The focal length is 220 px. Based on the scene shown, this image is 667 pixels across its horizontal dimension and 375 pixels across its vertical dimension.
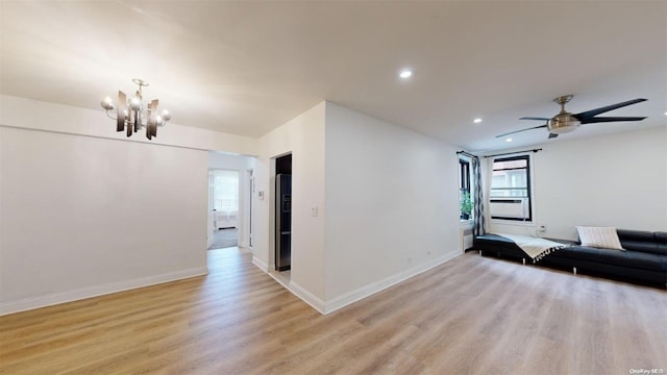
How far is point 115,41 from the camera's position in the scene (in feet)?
5.80

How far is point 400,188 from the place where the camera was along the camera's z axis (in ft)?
12.6

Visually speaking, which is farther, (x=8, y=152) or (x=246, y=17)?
(x=8, y=152)

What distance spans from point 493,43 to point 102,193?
514 cm

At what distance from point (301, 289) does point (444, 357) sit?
1.83 m

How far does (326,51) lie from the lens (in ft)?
6.22

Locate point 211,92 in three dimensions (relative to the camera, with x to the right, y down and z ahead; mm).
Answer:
(-1453, -1132, 2623)

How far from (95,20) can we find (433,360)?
12.3ft

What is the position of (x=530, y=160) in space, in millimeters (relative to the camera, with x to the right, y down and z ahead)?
(4939, -665, 5527)

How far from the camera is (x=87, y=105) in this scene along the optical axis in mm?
3068

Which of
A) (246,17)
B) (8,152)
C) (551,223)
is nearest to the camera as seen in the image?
(246,17)

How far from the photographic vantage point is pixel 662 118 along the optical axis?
11.9ft

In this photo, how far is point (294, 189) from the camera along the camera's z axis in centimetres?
340

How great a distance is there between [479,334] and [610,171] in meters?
5.11

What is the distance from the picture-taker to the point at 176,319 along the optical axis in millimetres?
2561

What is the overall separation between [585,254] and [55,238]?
838 centimetres

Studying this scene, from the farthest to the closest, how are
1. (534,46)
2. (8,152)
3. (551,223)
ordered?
(551,223)
(8,152)
(534,46)

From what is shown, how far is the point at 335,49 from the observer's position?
1870 mm

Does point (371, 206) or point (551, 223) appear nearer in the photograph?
point (371, 206)

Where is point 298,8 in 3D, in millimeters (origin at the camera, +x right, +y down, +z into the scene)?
(-230, -1179, 1458)

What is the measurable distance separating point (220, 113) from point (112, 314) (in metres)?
2.90

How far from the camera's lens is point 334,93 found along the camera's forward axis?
2629 millimetres

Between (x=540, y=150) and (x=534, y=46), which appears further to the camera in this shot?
(x=540, y=150)
